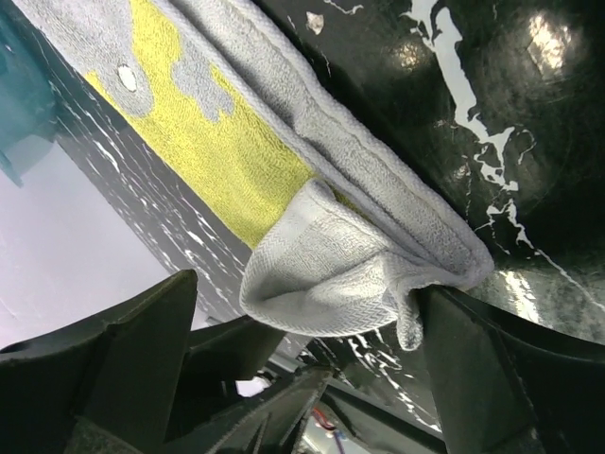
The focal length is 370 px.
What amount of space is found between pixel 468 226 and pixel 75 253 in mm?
662

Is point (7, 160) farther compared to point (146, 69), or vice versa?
point (7, 160)

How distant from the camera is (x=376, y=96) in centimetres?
11.1

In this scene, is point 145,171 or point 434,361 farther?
point 145,171

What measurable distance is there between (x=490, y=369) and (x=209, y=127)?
14.8 cm

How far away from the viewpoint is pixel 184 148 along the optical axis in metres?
0.202

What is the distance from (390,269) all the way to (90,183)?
624mm

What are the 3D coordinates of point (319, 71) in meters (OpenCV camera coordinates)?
(0.004, -0.052, 0.120)

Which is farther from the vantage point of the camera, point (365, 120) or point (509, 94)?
point (365, 120)

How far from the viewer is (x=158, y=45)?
159 millimetres

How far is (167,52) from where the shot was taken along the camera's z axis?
15.8 cm

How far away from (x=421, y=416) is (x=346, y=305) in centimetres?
14.9

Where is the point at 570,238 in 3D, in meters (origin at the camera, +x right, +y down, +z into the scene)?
(0.071, 0.002, 0.098)

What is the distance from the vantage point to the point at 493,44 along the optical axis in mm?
81

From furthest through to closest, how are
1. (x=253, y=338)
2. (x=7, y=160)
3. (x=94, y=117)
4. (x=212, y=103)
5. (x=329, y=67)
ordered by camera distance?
(x=7, y=160)
(x=94, y=117)
(x=253, y=338)
(x=212, y=103)
(x=329, y=67)

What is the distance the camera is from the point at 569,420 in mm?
61

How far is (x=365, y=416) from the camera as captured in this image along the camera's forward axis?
0.365m

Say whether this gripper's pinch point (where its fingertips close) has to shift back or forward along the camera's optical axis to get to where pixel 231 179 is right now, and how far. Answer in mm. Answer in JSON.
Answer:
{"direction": "forward", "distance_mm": 40}

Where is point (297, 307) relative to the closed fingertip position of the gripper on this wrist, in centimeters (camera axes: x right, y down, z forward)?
(-0.3, 2.0, 3.9)

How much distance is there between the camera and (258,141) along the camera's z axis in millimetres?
155

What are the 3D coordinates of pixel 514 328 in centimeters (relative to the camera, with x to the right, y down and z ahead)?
(4.9, 2.3, 8.6)

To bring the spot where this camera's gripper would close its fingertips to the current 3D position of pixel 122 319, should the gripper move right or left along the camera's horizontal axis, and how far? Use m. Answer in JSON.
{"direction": "left", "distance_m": 0.045}

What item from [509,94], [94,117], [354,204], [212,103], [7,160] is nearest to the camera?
[509,94]

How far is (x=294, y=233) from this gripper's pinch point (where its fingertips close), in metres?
0.027

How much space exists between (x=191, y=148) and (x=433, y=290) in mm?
143

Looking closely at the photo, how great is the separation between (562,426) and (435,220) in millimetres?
69

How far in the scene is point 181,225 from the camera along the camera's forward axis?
374 mm
